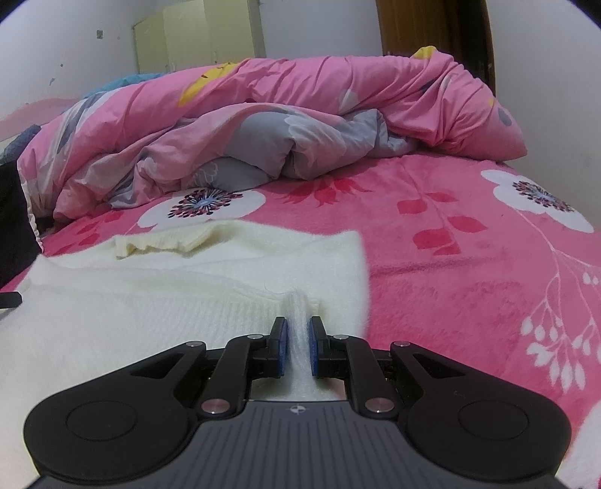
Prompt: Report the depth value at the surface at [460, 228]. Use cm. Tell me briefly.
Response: 28.9 centimetres.

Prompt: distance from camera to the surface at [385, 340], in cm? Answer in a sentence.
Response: I'd estimate 16.7 centimetres.

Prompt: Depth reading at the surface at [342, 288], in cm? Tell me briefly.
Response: Somewhere near 17.9 centimetres.

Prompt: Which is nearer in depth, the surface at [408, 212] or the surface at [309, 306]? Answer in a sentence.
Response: The surface at [309, 306] is nearer the lens.

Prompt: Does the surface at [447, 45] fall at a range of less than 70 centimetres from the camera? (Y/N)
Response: N

